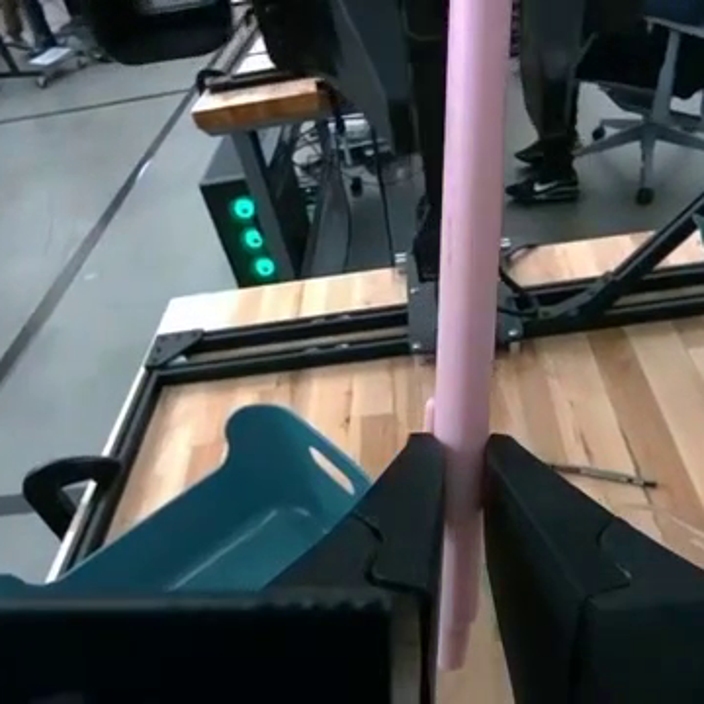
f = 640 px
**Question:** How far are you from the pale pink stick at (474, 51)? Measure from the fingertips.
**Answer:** 65 mm

